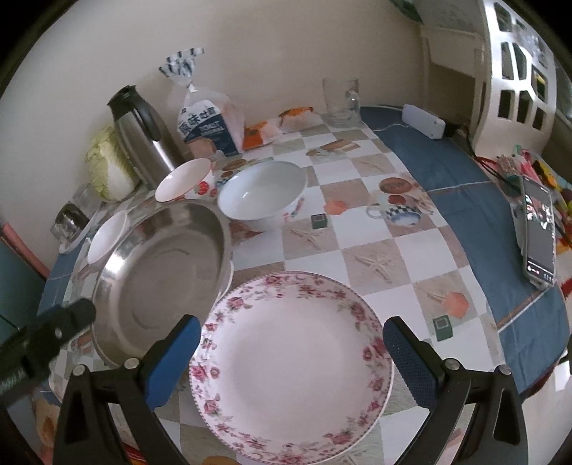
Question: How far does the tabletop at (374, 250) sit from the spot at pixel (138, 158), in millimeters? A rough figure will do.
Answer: About 529 mm.

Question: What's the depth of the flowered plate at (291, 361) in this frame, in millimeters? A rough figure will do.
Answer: About 184 mm from the camera.

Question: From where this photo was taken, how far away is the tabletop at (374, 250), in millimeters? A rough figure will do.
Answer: Somewhere near 237 mm.

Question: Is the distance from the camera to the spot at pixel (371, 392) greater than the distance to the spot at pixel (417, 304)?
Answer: no

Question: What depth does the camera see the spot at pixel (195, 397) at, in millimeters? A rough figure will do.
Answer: Estimated at 152 mm.

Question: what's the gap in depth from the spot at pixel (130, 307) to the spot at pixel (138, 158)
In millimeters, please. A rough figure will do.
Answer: 164 mm, approximately.

